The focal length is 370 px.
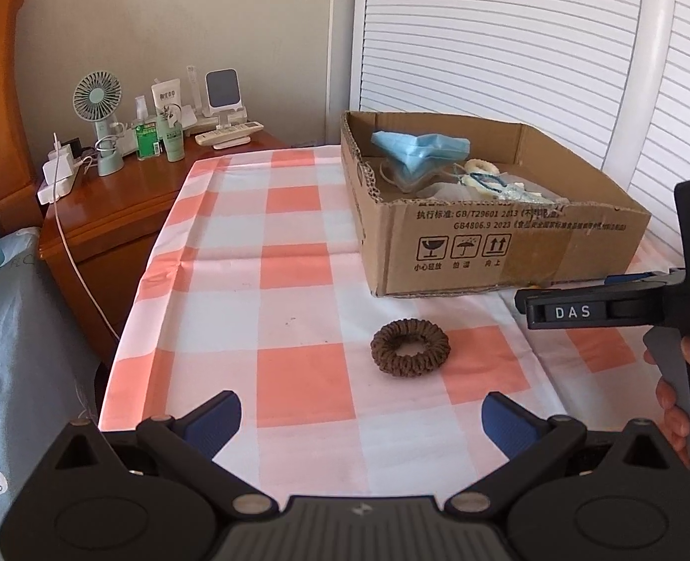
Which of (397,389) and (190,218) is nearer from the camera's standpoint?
(397,389)

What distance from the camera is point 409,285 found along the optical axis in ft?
0.849

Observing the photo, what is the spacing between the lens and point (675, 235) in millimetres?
368

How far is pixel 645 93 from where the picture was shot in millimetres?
336

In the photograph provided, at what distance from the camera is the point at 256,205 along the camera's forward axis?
1.222 ft

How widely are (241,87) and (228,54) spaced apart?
10.2cm

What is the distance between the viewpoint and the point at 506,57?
1.814ft

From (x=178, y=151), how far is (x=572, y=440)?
2.345 ft

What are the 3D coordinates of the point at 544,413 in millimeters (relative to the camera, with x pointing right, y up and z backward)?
(119, -78, -190)

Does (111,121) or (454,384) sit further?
(111,121)

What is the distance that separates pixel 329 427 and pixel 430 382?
6.6 cm

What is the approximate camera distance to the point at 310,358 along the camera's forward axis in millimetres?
227

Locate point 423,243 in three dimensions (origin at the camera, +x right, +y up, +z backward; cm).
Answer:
(5.0, 2.4, -23.6)

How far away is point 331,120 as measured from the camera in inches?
41.42

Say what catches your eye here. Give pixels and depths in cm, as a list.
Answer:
- brown scrunchie (410, 347): 22.9 cm

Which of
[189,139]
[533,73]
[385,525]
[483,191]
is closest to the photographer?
[385,525]

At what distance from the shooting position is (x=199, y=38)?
720 millimetres

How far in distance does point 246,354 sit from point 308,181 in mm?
249
